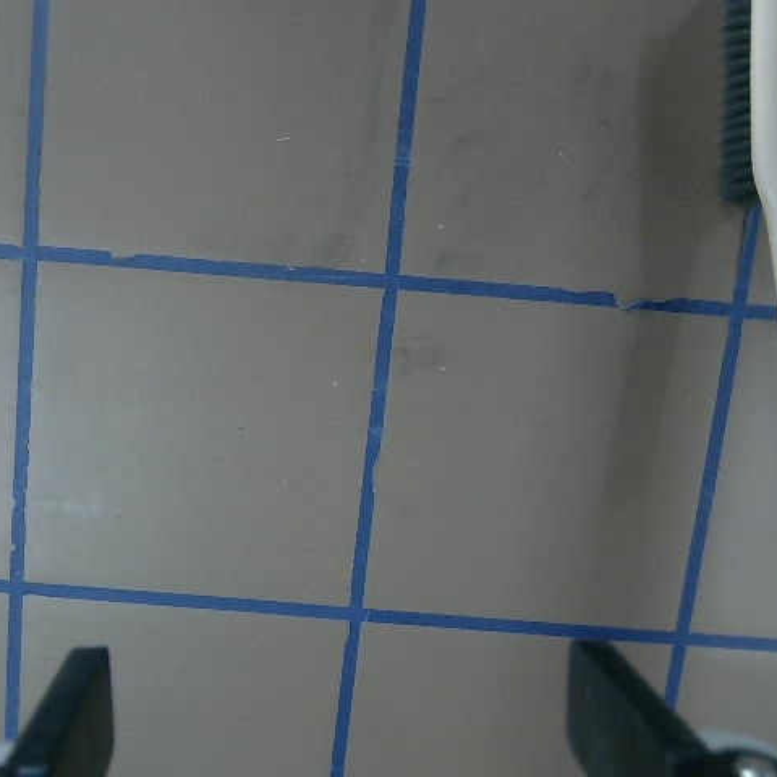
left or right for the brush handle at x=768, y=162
Right
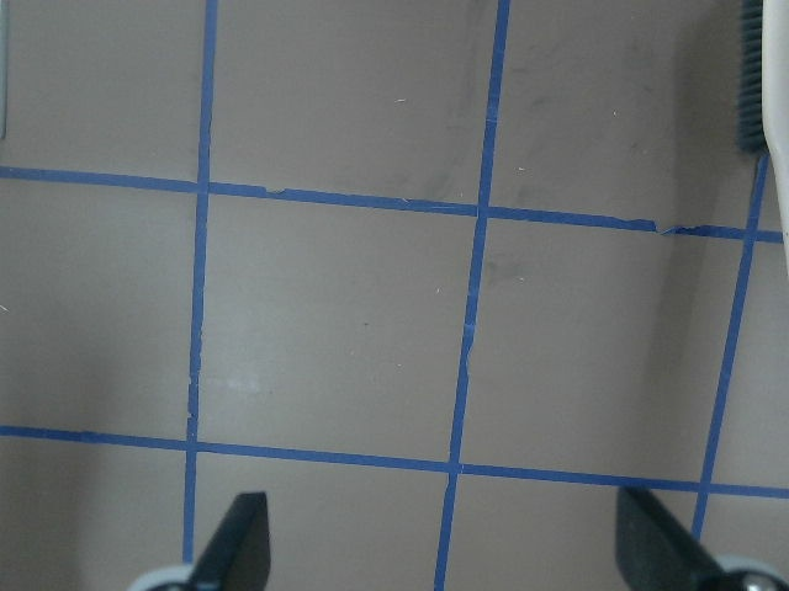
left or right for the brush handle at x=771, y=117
Right
